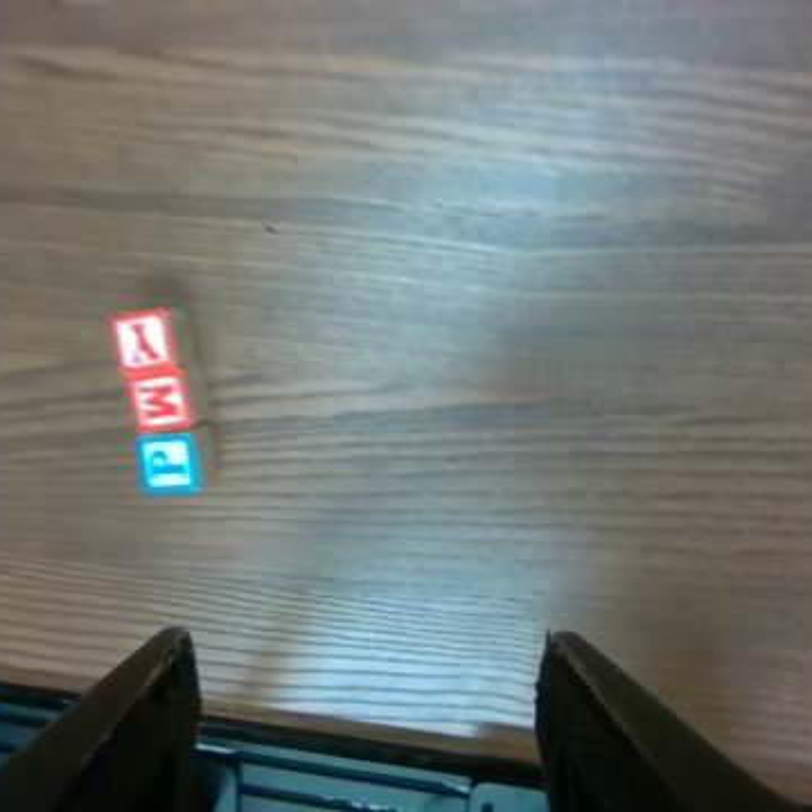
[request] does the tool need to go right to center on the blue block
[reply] no
